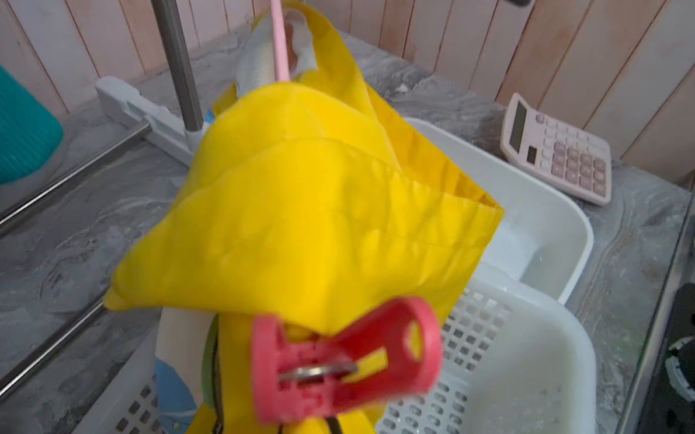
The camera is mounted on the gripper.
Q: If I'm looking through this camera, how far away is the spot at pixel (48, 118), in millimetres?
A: Around 129 millimetres.
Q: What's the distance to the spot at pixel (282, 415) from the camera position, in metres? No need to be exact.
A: Approximately 0.07 metres.
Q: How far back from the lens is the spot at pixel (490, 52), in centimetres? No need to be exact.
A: The spot at pixel (490, 52) sits about 66 centimetres away.
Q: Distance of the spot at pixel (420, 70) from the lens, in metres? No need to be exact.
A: It's about 0.66 metres away.
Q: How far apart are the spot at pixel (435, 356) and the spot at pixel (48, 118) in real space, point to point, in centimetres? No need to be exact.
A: roughly 15 centimetres
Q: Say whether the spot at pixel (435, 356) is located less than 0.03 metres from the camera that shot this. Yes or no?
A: No
